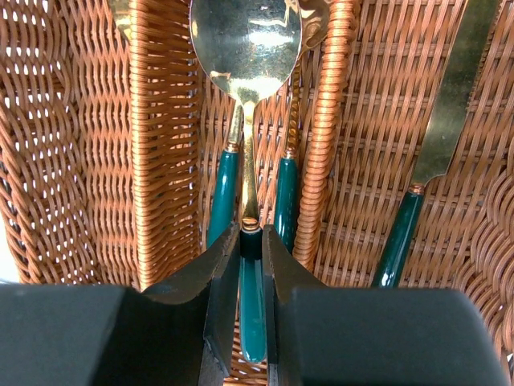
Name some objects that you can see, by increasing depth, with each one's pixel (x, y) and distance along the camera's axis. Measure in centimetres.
- gold knife: [447, 118], 15.5 cm
- wicker basket: [111, 148], 22.3 cm

